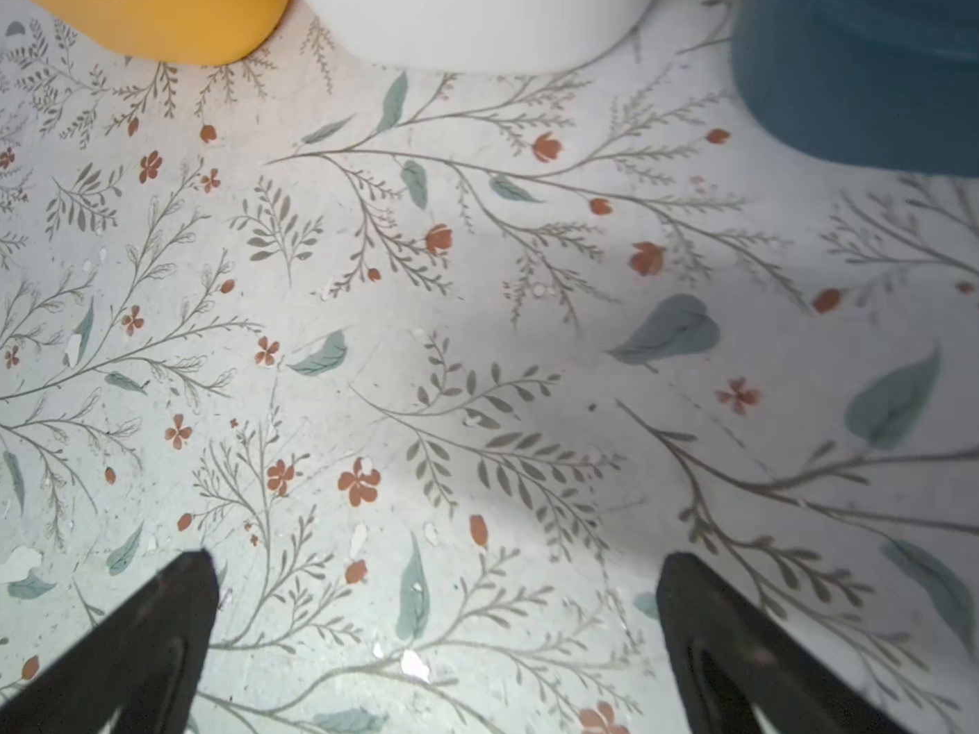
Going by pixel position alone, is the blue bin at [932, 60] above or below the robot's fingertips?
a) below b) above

b

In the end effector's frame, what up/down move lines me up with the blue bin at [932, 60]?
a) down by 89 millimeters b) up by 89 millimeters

b

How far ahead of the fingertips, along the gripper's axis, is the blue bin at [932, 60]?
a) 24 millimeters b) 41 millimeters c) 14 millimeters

b

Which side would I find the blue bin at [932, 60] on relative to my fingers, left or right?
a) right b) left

a

